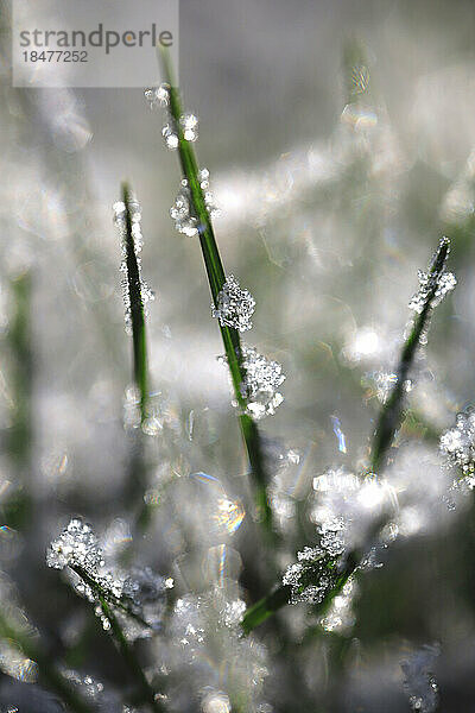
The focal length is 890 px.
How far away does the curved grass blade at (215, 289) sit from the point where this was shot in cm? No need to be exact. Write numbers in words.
nine centimetres
